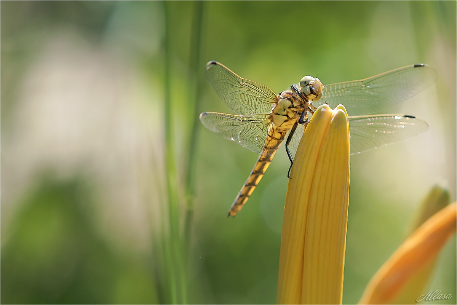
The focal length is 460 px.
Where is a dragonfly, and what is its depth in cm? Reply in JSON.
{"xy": [302, 102], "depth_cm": 11.2}
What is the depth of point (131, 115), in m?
0.140
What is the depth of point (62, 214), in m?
0.125
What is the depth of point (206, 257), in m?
0.128
